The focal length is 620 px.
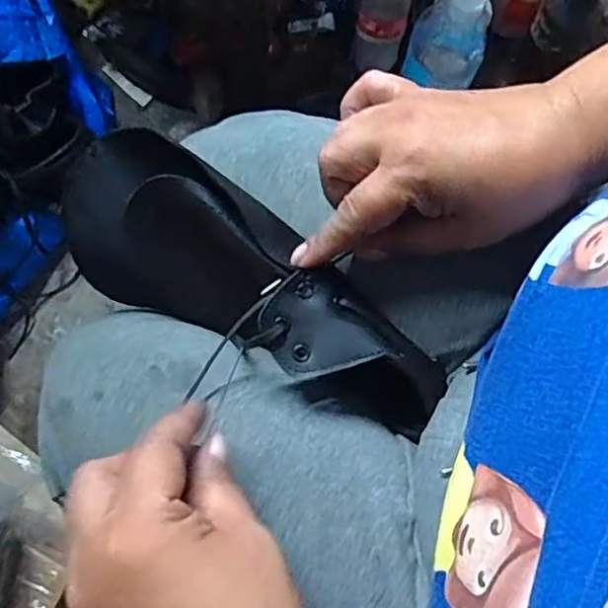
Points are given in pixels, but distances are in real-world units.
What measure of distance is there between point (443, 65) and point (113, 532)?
1.851 feet

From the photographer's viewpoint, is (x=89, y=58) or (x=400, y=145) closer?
(x=400, y=145)

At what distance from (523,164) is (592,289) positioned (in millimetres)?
78

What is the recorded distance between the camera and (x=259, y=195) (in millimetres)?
332

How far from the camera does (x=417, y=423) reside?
0.341 m

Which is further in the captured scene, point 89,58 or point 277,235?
point 89,58

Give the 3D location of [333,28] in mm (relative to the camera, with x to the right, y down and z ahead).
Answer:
(36, -343, 775)

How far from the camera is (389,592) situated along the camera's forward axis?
282 millimetres

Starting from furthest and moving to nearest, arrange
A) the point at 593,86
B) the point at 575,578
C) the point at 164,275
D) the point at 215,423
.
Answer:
the point at 164,275, the point at 215,423, the point at 593,86, the point at 575,578

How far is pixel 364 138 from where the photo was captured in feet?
0.941

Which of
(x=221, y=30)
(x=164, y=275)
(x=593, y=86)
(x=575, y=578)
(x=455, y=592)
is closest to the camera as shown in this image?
(x=575, y=578)

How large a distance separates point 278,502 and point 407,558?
6.5 centimetres

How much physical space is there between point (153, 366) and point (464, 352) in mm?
164

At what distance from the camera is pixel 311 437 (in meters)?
0.313

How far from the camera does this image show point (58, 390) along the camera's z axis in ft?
1.084

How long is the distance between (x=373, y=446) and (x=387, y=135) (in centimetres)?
15.5

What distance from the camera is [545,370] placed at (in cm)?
20.9

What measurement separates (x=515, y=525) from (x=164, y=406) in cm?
18.3

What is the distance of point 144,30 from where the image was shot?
756 mm

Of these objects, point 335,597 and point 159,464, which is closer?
point 159,464

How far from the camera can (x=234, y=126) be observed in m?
0.367

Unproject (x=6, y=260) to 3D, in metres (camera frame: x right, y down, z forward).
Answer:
(-0.339, -0.050, 0.708)

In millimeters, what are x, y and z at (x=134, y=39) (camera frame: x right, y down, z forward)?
(-207, -323, 762)
